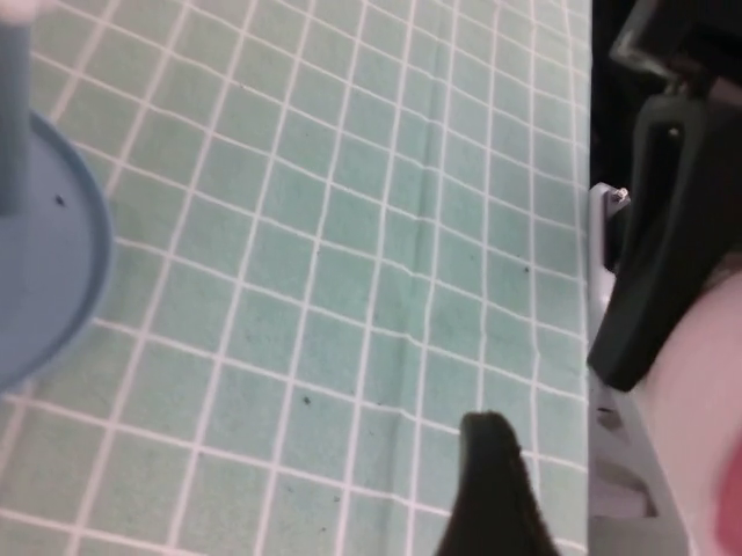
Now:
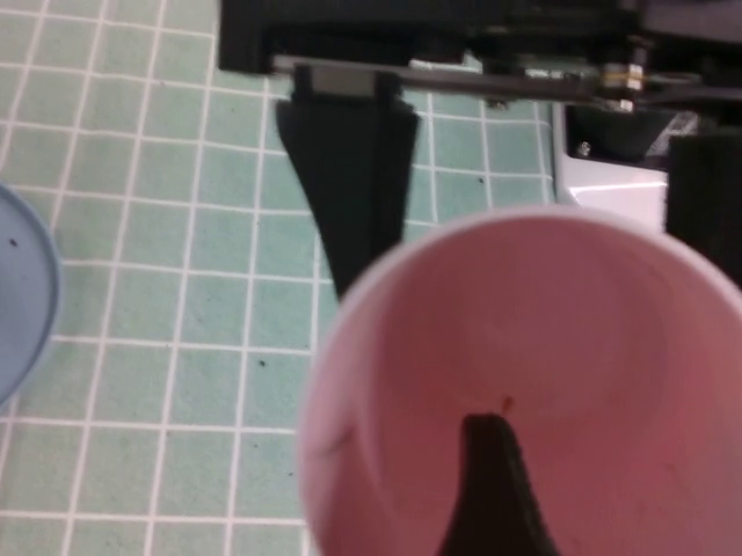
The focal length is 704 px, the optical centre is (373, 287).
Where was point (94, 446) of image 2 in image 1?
[116, 453]
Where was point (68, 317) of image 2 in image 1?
[109, 299]
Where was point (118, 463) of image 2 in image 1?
[141, 479]
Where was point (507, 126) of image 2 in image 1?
[553, 225]
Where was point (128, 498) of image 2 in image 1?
[146, 522]
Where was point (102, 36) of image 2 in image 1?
[187, 19]
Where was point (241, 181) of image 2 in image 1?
[306, 205]
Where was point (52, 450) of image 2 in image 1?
[68, 446]
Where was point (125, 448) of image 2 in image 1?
[151, 463]
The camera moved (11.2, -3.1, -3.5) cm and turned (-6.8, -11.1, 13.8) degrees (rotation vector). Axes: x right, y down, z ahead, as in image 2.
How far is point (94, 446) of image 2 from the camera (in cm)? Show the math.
In image 1: (116, 453)
Lens distortion: small
Corrected for the turn = (116, 453) rotated by (6.8, 11.1, -13.8) degrees = (299, 399)
Disparity in x = 299 - 94 = 205 px
Pixels from centre = 299 - 373 = -74 px
Depth = (focal length · move right - pixels from centre · move ahead) / disparity = (704 · 11.2 - (-74) · (-3.5)) / 205 = (7884.8 - 259) / 205 = 7625.8 / 205 = 37.2 cm
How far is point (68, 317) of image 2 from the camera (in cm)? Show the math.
In image 1: (109, 299)
Lens distortion: small
Corrected for the turn = (109, 299) rotated by (6.8, 11.1, -13.8) degrees = (255, 261)
Disparity in x = 255 - 68 = 187 px
Pixels from centre = 255 - 373 = -118 px
Depth = (focal length · move right - pixels from centre · move ahead) / disparity = (704 · 11.2 - (-118) · (-3.5)) / 187 = (7884.8 - 413) / 187 = 7471.8 / 187 = 40.0 cm
